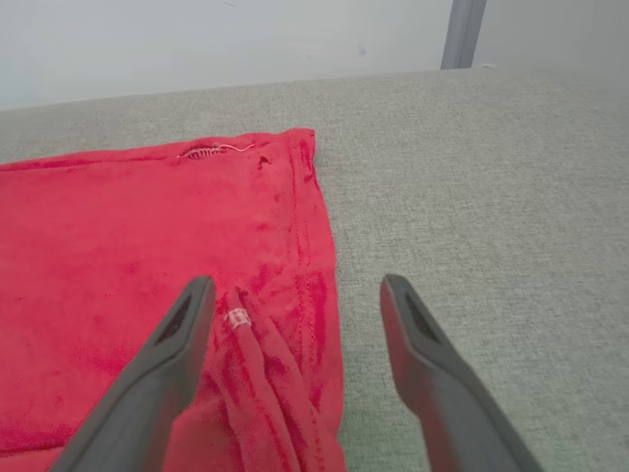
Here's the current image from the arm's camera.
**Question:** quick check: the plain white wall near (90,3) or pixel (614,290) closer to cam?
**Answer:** Pixel (614,290) is in front.

